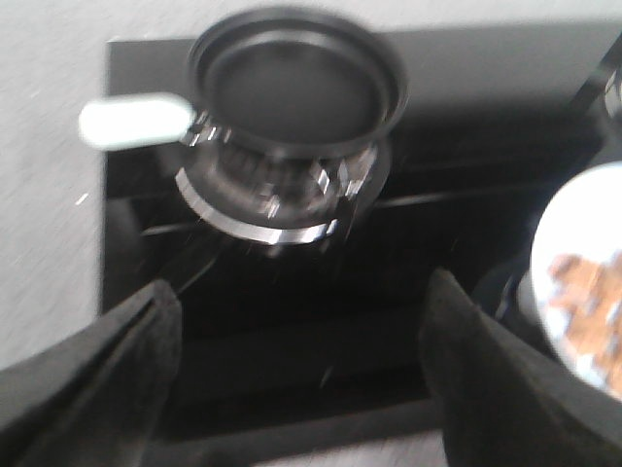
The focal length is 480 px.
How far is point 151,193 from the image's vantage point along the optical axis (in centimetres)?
38.9

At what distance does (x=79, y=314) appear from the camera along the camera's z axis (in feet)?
1.09

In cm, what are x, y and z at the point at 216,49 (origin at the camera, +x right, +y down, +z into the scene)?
(-7.5, -12.7, 37.5)

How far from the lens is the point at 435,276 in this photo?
112 millimetres

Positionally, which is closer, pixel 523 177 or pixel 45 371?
pixel 45 371

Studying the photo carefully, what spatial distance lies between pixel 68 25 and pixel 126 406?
521 millimetres

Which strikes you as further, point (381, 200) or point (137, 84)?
point (137, 84)

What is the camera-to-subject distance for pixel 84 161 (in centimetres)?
40.5

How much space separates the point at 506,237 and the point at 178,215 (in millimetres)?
264

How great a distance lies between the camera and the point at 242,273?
0.35 metres

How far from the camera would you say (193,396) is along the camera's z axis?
30.5 centimetres

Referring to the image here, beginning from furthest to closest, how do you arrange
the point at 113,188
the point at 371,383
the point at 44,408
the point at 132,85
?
the point at 132,85 → the point at 113,188 → the point at 371,383 → the point at 44,408

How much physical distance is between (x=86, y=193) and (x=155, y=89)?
0.13 m

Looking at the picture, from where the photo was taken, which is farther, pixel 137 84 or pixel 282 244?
pixel 137 84

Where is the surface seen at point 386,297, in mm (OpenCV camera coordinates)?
(55, 63, 352)

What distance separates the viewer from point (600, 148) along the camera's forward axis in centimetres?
44.1

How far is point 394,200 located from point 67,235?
0.26 meters

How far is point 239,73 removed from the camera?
0.38 meters

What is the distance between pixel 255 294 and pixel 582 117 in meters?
0.36

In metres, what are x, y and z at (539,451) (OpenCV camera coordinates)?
(0.033, 0.035, 0.070)

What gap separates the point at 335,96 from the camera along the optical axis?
37.2 cm

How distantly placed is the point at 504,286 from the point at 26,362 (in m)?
0.35

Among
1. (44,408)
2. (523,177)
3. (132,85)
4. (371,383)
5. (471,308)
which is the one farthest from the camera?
(132,85)
